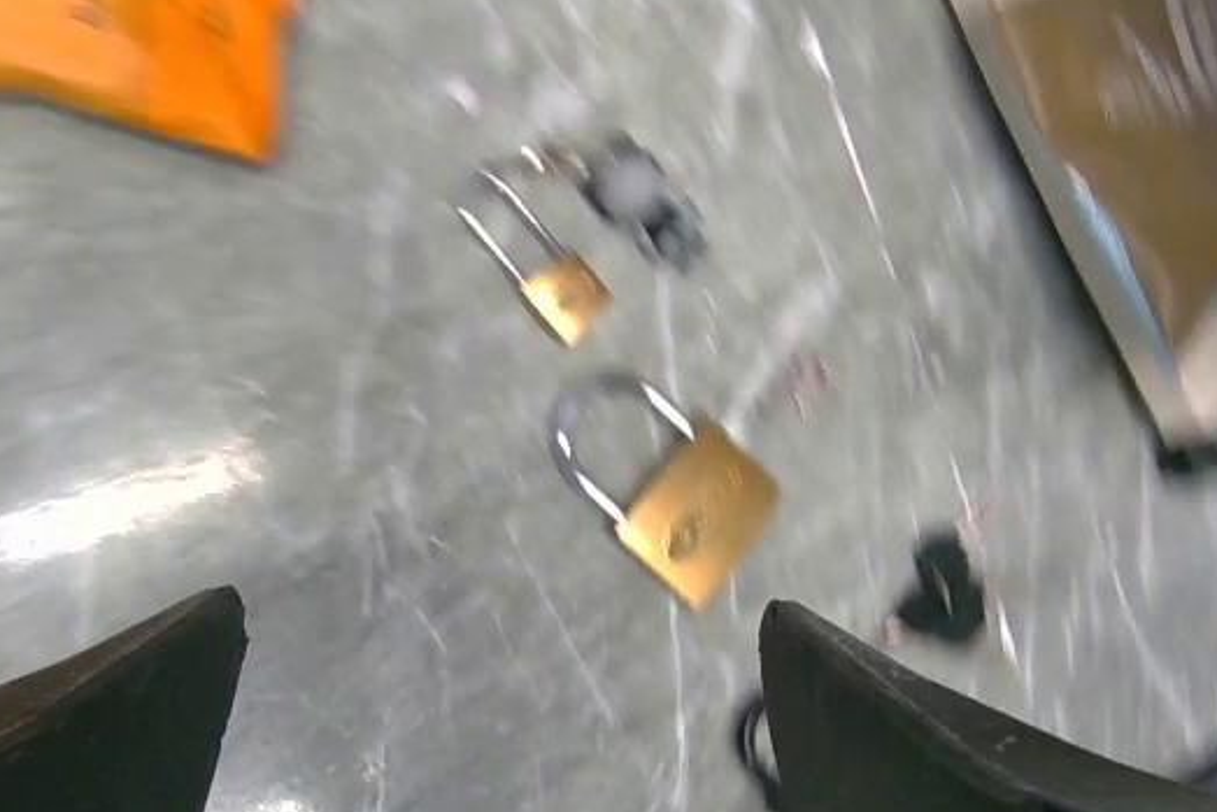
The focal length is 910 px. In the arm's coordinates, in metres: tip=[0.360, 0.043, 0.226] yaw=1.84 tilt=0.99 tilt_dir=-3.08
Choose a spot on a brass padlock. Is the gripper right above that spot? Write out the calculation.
Brass padlock: at (564, 294)
Where the gripper would land: (358, 594)
Gap right in the picture ≈ 0.077 m
Gap up in the picture ≈ 0.122 m
Picture right, in the arm's axes = (cos(yaw), sin(yaw)) = (cos(1.84), sin(1.84)) = (-0.266, 0.964)
Picture up, in the arm's axes = (-sin(yaw), cos(yaw)) = (-0.964, -0.266)
Move = gap right · picture right + gap up · picture up = 0.077 · (-0.266, 0.964) + 0.122 · (-0.964, -0.266) = (-0.138, 0.042) m
Goal = tip + move = (0.360, 0.043) + (-0.138, 0.042) = (0.222, 0.085) m
Distance to move = √((-0.138)² + 0.042²) = 0.144 m
Lined up (within 0.02 m)? 0.144 ≥ 0.02, so no
